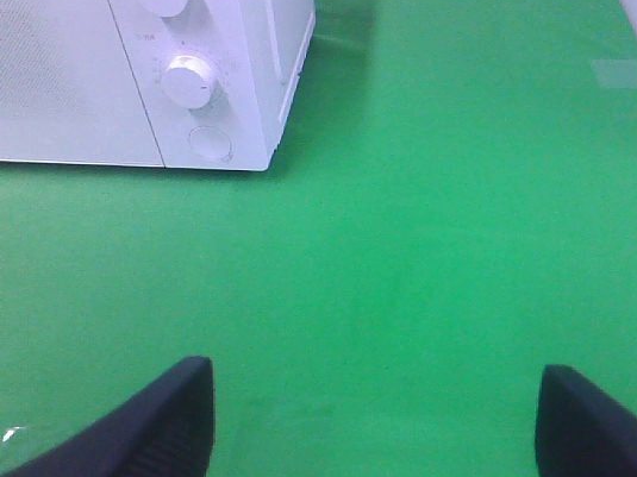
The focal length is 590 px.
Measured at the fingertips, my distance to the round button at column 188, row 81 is thirty-eight centimetres.
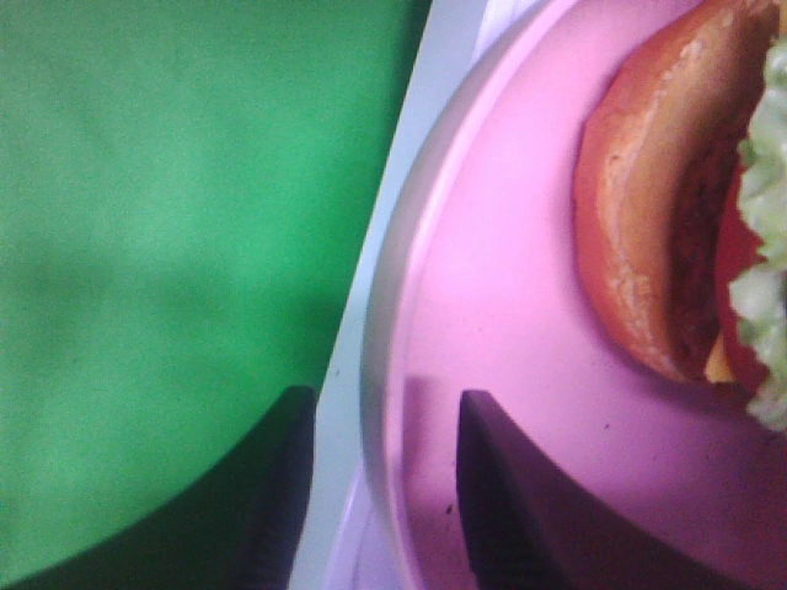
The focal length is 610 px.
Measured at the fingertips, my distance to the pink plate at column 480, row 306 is five centimetres.
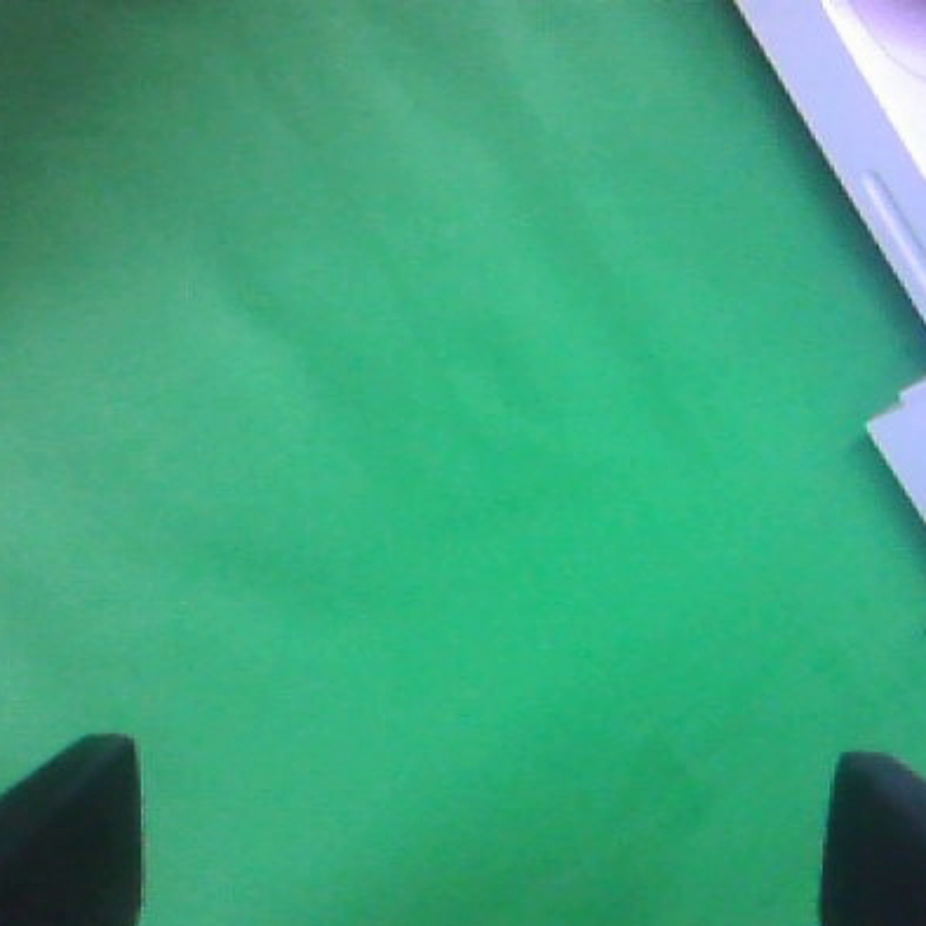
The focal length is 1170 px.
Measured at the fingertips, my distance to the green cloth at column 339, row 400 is nineteen centimetres.
